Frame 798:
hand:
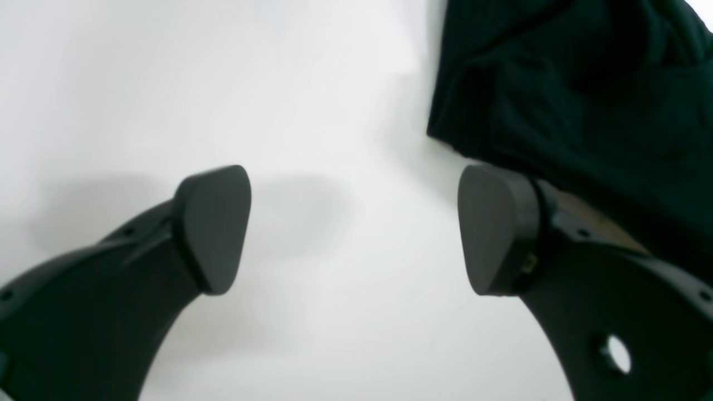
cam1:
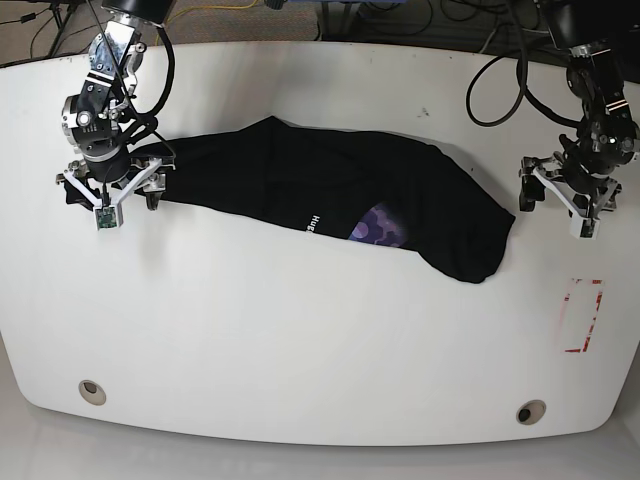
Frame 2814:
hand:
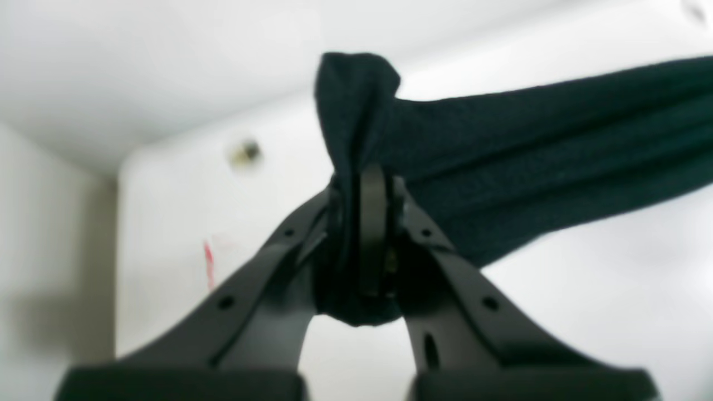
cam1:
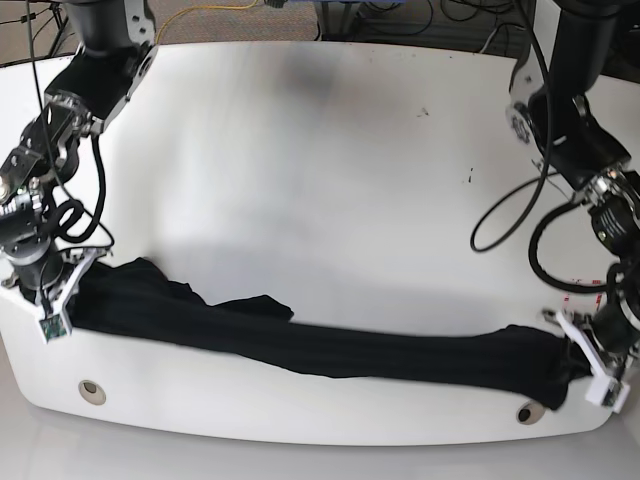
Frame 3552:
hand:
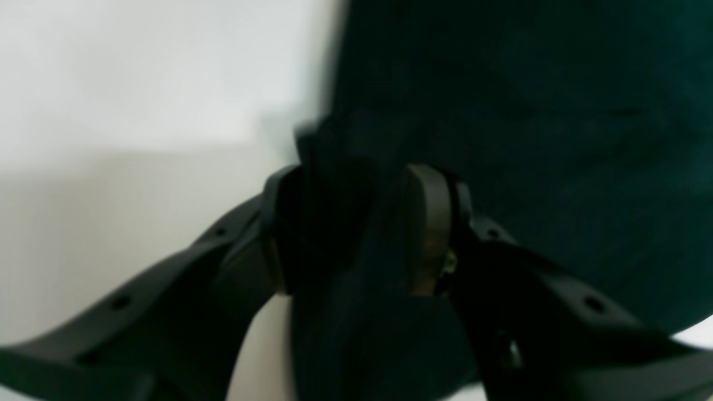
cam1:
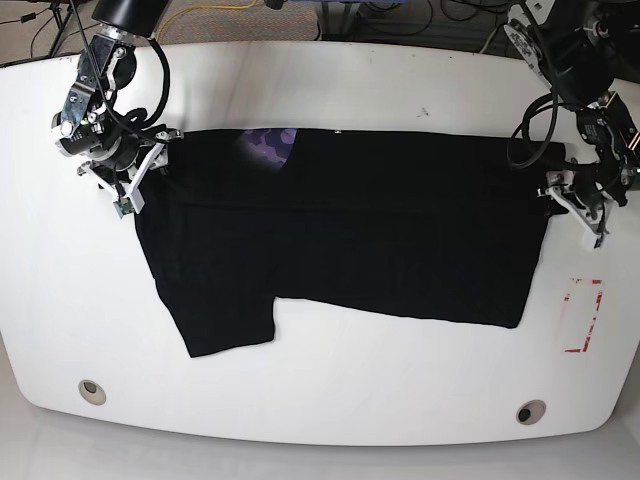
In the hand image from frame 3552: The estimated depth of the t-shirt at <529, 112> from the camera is 13.9 cm.
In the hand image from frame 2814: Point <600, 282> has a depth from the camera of 33.7 cm.
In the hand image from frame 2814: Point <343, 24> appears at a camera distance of 47.4 cm.
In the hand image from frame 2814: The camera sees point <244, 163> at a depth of 49.6 cm.
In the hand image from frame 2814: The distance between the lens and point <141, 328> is 42.4 cm.
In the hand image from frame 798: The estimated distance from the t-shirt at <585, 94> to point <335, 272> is 17.1 cm.
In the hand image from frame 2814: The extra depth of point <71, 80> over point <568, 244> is 10.0 cm.
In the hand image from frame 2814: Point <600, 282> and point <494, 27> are 42.3 cm apart.
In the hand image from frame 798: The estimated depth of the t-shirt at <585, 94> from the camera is 16.8 cm.
